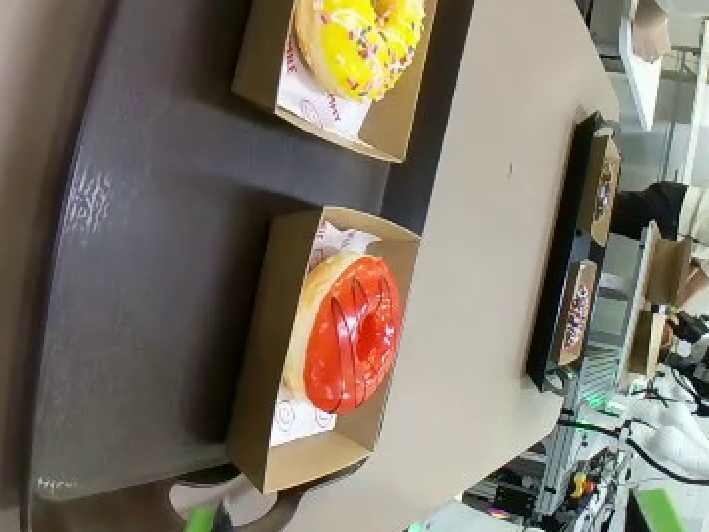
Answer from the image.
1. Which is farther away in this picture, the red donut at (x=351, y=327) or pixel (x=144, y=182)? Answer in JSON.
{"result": "red donut at (x=351, y=327)"}
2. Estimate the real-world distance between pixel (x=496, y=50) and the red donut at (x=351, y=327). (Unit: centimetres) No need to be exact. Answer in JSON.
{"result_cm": 36}
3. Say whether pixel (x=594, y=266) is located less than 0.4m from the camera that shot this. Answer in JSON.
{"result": false}
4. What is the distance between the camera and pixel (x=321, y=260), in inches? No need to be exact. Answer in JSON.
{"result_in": 15}
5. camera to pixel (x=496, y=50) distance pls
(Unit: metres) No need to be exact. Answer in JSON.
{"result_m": 0.64}
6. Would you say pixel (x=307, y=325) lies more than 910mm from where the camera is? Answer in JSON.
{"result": false}
